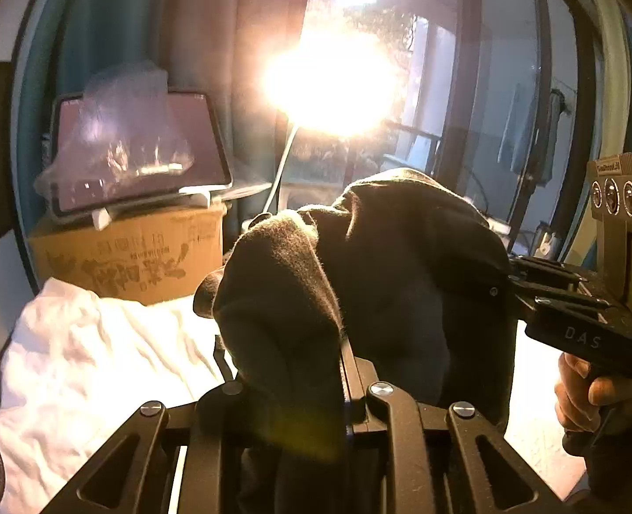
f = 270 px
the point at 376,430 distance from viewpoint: 6.5 cm.
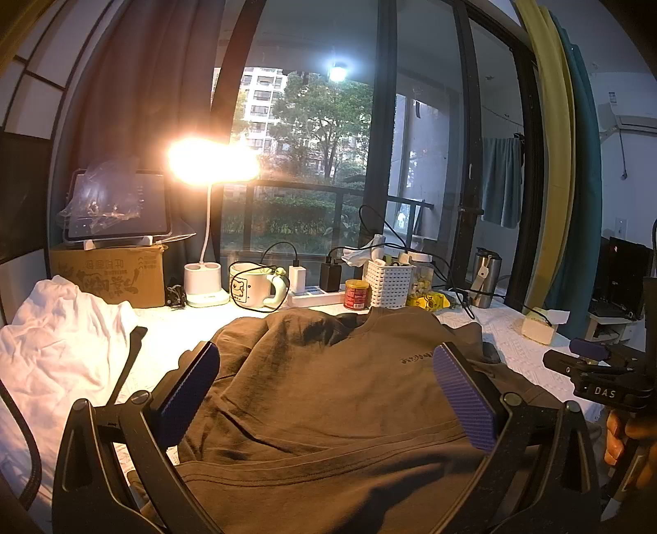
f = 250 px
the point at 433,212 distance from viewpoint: 77.0 cm.
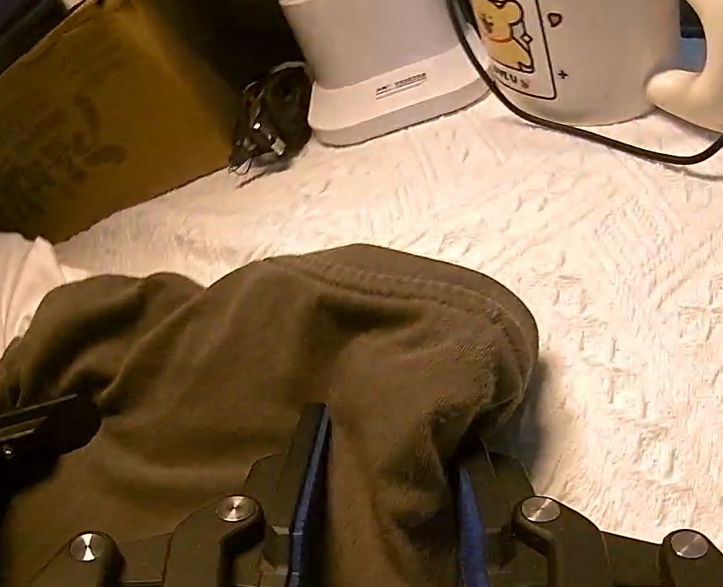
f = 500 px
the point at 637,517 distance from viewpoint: 9.4 cm.
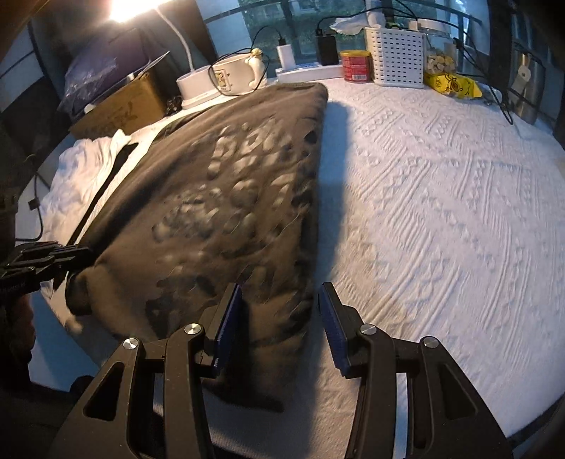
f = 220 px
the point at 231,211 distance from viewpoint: 14.8 cm.
